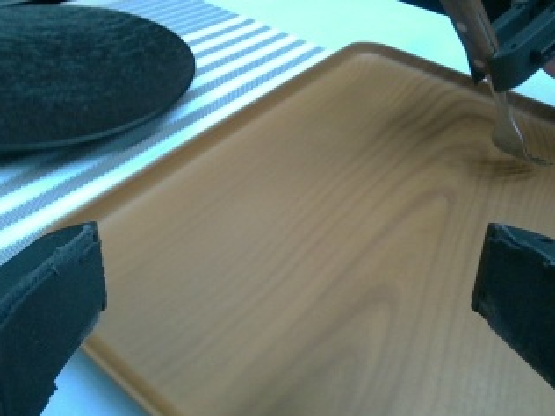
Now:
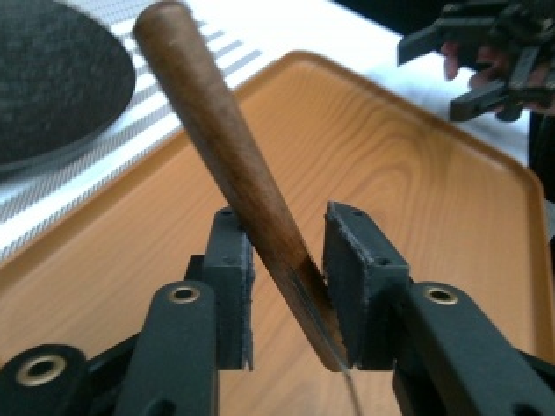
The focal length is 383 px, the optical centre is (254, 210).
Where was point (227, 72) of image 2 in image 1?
[284, 69]
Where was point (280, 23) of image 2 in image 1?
[342, 24]
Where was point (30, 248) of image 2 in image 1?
[91, 206]
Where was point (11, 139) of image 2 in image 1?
[85, 123]
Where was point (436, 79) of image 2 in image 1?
hidden
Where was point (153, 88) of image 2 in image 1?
[213, 83]
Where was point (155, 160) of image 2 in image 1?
[210, 139]
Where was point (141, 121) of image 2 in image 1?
[199, 111]
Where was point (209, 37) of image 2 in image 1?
[271, 39]
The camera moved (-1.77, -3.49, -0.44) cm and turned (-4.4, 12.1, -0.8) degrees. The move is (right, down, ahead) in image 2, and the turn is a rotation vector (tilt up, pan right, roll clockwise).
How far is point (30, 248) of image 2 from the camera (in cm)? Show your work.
Match in image 1: (91, 206)
Lens distortion: small
Corrected for the turn = (91, 206) rotated by (4.4, -12.1, 0.8) degrees = (-16, 171)
Disparity in y = 171 - 248 = -77 px
Pixels from centre = 171 - 210 = -39 px
Depth = (focal length · move down - pixels from centre · move ahead) / disparity = (383 · (-3.49) - (-39) · (-0.44)) / (-77) = (-1336.67 - 17.16) / (-77) = -1353.83 / (-77) = 17.6 cm
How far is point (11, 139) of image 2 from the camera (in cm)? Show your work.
Match in image 1: (85, 123)
Lens distortion: small
Corrected for the turn = (85, 123) rotated by (4.4, -12.1, 0.8) degrees = (-27, 74)
Disparity in y = 74 - 139 = -65 px
Pixels from centre = 74 - 210 = -136 px
Depth = (focal length · move down - pixels from centre · move ahead) / disparity = (383 · (-3.49) - (-136) · (-0.44)) / (-65) = (-1336.67 - 59.84) / (-65) = -1396.51 / (-65) = 21.5 cm
